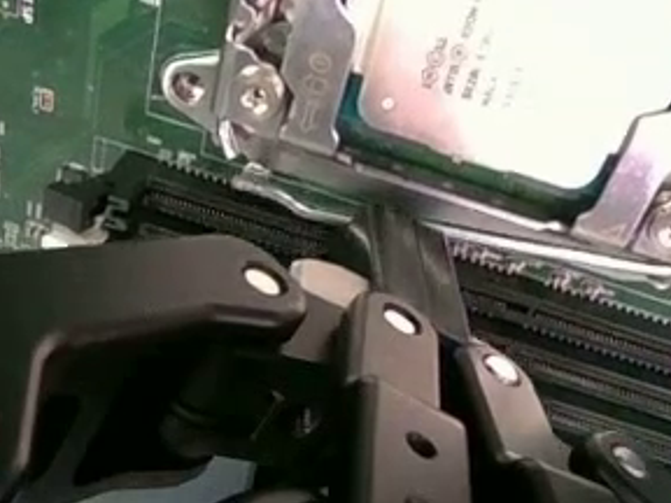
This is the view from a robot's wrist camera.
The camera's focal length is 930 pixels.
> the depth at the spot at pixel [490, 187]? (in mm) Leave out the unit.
153
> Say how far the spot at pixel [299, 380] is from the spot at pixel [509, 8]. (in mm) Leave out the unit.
60
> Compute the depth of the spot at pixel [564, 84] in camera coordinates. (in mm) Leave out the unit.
137
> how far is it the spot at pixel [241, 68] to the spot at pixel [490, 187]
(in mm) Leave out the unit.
45
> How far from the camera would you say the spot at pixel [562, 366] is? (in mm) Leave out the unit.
169
